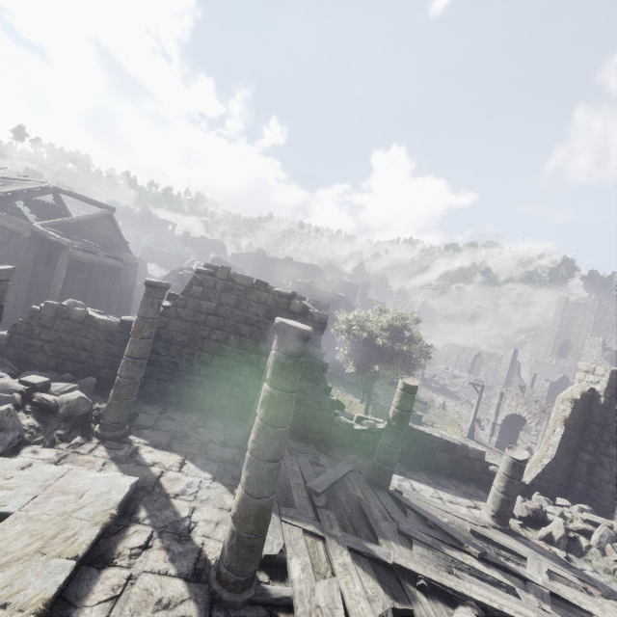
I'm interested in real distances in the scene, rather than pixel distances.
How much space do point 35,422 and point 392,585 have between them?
7.97m

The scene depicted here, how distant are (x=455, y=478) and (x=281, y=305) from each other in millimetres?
8860

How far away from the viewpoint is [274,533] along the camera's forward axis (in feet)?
18.2

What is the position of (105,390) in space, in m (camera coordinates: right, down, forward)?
(-6.55, 2.66, 9.95)

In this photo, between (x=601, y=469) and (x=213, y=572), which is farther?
(x=601, y=469)

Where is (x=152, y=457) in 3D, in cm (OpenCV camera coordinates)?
(-357, 342, 708)

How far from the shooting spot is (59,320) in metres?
9.73

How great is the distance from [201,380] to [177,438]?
2333 mm

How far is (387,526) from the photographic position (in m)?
6.69

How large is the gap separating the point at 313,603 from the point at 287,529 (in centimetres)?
143

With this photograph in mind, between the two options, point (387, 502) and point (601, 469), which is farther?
point (601, 469)

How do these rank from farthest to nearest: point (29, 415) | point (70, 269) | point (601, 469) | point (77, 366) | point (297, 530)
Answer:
point (70, 269)
point (601, 469)
point (77, 366)
point (29, 415)
point (297, 530)

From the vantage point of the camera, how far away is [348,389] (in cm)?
3061

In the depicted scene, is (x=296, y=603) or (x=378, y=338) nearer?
(x=296, y=603)

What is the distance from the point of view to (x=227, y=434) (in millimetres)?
9281

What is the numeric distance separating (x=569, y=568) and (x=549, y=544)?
0.91 meters

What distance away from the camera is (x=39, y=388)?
7582mm

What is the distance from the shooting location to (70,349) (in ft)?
32.2

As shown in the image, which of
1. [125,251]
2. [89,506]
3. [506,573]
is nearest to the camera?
[89,506]

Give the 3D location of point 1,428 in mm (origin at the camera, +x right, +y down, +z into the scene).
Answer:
(-6213, 2429, 6242)

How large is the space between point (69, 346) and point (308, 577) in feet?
31.4

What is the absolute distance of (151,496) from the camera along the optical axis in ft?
19.3

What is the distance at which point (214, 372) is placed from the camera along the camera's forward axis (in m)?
10.3
